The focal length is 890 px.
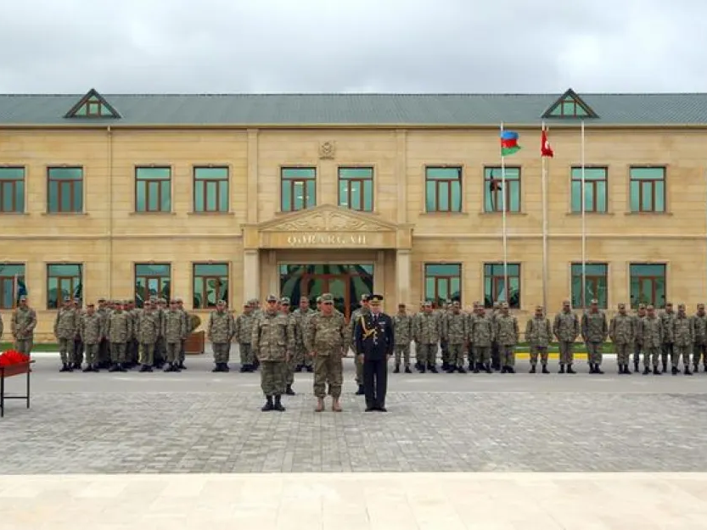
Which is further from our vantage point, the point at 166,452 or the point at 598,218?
the point at 598,218

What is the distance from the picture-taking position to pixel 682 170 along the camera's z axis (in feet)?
117

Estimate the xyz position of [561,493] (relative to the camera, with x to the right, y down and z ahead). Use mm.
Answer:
(1718, 1890, 7473)

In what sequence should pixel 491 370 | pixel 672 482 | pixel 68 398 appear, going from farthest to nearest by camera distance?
1. pixel 491 370
2. pixel 68 398
3. pixel 672 482

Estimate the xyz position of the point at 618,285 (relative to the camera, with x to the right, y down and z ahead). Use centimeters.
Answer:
(1029, 79, 3525)

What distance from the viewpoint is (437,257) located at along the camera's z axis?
1382 inches

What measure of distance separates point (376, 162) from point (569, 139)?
25.1ft

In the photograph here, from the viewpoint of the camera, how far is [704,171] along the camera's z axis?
3559cm

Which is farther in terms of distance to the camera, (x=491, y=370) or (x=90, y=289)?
(x=90, y=289)

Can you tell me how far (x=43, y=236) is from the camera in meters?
34.6

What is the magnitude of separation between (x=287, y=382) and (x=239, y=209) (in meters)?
19.5

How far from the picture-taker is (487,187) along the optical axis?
35.4 meters

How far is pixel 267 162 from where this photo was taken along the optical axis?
35026mm

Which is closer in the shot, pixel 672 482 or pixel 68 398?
pixel 672 482

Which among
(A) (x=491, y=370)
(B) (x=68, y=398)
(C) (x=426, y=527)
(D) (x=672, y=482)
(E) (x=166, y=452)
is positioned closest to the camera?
(C) (x=426, y=527)

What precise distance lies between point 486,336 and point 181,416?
36.2 feet

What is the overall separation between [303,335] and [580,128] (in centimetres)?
2178

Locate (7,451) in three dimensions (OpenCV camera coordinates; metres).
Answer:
(-3.87, 2.09, 9.78)

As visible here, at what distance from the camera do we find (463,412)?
1355cm

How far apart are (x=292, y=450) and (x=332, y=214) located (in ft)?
76.7

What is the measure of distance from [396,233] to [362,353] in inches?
759

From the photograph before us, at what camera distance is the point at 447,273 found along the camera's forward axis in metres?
35.1

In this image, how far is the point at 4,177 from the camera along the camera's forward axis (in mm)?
34629
